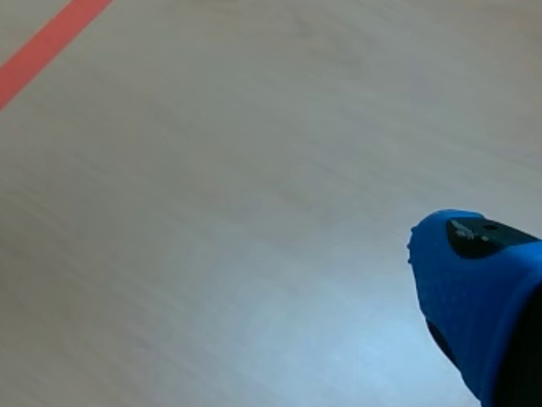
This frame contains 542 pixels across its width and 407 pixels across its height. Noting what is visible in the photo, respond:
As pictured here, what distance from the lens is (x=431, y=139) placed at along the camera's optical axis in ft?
1.29

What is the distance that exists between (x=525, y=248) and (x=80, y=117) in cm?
30.1

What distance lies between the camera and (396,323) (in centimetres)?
32.9

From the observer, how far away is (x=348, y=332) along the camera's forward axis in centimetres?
32.1

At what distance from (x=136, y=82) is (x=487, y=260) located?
0.31 m

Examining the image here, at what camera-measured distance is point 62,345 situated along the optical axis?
0.937 feet

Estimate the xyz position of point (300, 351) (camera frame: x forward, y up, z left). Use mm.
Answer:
(310, -73, -14)

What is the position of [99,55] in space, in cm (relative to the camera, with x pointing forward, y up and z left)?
(37.4, 9.0, 10.4)

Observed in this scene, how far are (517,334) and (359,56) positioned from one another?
34.4 centimetres

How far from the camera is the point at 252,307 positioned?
316 mm

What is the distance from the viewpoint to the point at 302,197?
0.35m

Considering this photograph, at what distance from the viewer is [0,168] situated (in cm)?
32.3

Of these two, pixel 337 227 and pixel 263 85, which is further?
pixel 263 85

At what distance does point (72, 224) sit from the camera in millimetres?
317

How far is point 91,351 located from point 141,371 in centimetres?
2.5

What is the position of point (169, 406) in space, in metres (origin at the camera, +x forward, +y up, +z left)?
(0.284, -0.094, 0.047)

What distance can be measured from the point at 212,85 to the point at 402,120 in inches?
4.69

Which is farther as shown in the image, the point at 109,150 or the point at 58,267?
the point at 109,150

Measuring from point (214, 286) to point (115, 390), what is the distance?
7.1 cm

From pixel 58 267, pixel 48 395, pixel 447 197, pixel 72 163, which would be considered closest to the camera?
pixel 48 395

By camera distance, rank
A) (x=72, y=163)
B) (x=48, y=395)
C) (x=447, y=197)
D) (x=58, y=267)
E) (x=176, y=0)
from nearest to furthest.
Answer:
(x=48, y=395) → (x=58, y=267) → (x=72, y=163) → (x=447, y=197) → (x=176, y=0)

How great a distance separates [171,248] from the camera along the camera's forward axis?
0.32m

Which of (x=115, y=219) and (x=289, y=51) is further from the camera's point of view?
(x=289, y=51)
